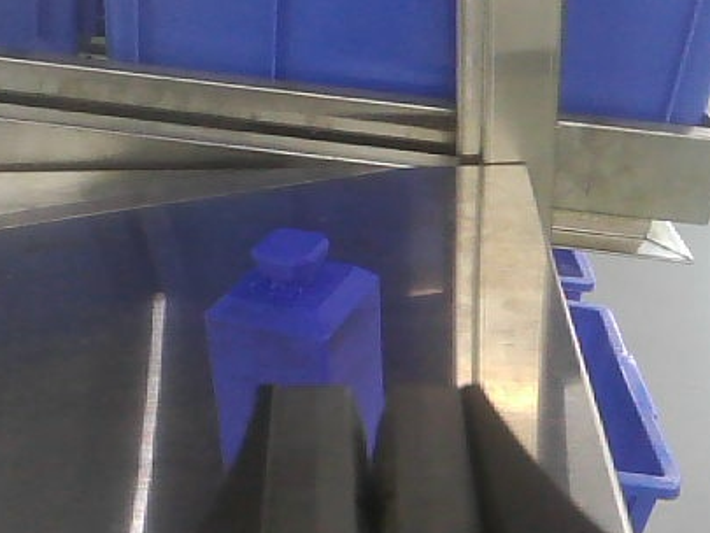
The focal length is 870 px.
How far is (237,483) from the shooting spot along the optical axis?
0.315 ft

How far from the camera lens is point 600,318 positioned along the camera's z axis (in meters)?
1.157

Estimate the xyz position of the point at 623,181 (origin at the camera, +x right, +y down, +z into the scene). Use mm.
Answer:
(194, -62, 625)

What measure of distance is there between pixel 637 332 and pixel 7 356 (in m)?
1.499

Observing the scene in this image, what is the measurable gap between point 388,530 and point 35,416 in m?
0.295

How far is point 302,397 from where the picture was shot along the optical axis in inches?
4.37

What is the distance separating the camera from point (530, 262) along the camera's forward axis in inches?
17.55

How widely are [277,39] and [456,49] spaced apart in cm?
14.2

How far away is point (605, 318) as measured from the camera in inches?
45.43

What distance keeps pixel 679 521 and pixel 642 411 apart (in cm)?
34.6

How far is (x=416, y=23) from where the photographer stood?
602 millimetres

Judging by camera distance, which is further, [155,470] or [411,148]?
[411,148]

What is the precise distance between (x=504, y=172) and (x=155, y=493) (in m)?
0.316

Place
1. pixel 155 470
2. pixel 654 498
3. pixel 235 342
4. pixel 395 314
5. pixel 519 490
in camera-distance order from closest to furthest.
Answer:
pixel 519 490
pixel 235 342
pixel 155 470
pixel 395 314
pixel 654 498

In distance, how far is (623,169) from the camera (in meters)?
0.620

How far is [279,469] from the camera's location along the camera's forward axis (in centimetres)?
9.7

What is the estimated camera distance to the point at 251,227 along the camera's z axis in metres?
0.504

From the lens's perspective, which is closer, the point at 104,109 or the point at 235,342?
the point at 235,342

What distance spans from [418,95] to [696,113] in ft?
0.665

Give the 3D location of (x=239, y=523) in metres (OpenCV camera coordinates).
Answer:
(-0.011, 0.025, 0.089)

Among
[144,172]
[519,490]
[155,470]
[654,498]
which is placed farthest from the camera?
[654,498]

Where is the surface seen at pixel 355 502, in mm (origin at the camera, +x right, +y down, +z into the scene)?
(0, 25, 93)

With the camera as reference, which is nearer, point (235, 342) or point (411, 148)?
point (235, 342)
